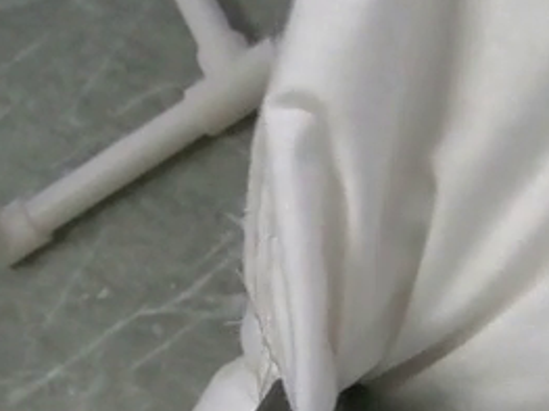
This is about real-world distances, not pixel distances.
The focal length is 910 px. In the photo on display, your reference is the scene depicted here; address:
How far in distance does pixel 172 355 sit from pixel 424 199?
0.447 meters

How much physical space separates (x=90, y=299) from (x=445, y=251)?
0.489 metres

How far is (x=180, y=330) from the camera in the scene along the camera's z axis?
1.860 feet

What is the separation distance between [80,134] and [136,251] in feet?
0.338

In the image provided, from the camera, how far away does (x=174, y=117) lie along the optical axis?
0.592 meters

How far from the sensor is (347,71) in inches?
5.19

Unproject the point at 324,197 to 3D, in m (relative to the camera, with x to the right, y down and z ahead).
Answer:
(0.007, -0.001, 0.128)

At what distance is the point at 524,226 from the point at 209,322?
1.450 feet

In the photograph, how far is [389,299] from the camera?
0.132 metres

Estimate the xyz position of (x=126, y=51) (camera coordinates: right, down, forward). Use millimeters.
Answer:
(-102, -107, 660)

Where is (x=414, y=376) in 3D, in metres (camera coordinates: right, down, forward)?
(0.022, 0.026, 0.136)

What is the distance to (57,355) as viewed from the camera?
59.3 cm

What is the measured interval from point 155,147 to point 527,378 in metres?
0.485

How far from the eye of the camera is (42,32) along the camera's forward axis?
694 mm

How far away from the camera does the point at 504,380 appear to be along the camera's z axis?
13.0 centimetres

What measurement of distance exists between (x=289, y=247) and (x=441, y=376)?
0.106 feet

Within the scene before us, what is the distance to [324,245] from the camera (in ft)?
0.414

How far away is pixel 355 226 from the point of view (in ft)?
0.424

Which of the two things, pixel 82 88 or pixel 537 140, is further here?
pixel 82 88
